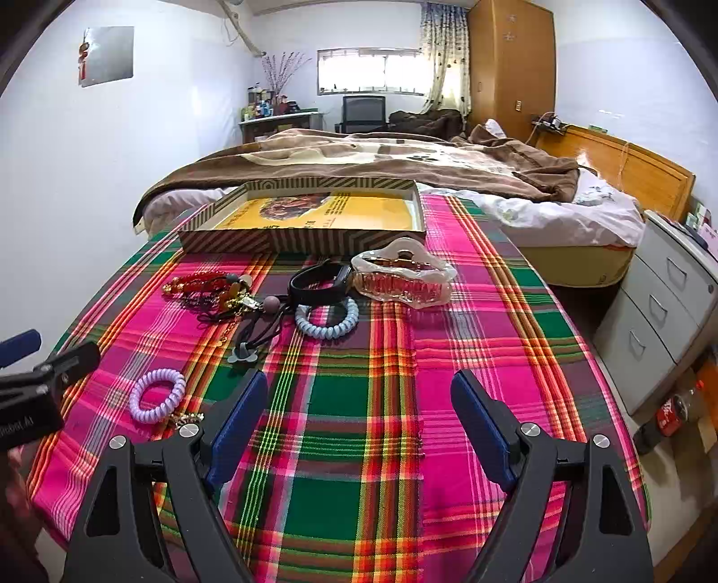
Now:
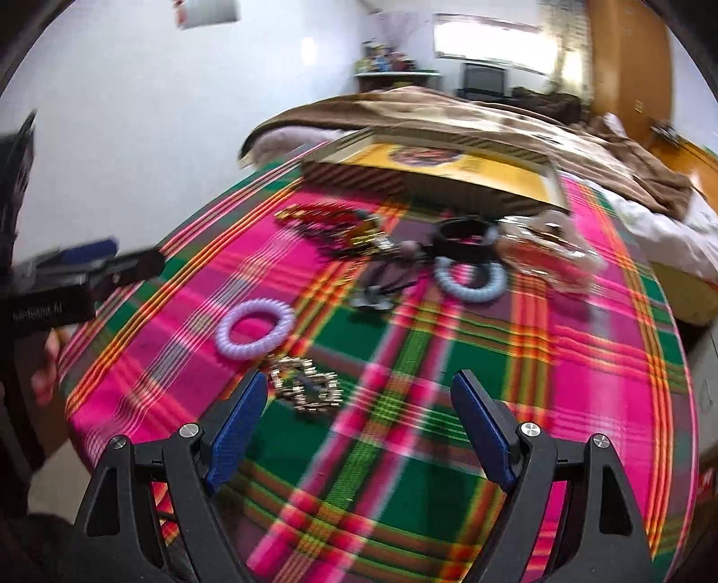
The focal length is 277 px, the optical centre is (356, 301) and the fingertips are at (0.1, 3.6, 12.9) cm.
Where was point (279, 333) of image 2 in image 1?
[175, 396]
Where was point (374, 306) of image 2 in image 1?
[246, 360]
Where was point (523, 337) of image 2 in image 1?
[383, 358]
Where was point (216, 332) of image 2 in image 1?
[129, 403]
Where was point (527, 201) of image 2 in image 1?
[380, 233]
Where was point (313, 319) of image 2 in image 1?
[200, 380]
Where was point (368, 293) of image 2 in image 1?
[240, 350]
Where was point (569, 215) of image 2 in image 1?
[426, 235]
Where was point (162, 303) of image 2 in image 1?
[82, 384]
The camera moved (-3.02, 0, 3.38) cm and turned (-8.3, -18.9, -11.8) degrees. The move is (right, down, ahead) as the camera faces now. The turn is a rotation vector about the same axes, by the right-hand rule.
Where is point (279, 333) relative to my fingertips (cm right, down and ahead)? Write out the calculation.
In image 1: (175, 396)
Lens distortion: too large to triangulate
Estimated depth ≈ 15.6 cm
Right of the camera ≈ -4.5 cm
Down from the camera ≈ 1.9 cm
Offset = (right, down, depth) - fingertips = (-4.5, 1.9, 15.6) - (0.1, 3.6, 12.9) = (-4.6, -1.7, 2.7) cm
Between the fingers? no
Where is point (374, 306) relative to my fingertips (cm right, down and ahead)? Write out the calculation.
In image 1: (246, 360)
Lens distortion: too large to triangulate
Estimated depth ≈ 16.7 cm
Right of the camera = (x - centre x) * depth / focal length = (374 - 356) * 16.7 / 277 = 1.1 cm
Down from the camera = (y - centre y) * depth / focal length = (306 - 301) * 16.7 / 277 = 0.3 cm
Offset = (right, down, depth) - fingertips = (1.1, 0.3, 16.7) - (0.1, 3.6, 12.9) = (1.0, -3.3, 3.8) cm
Between the fingers? no
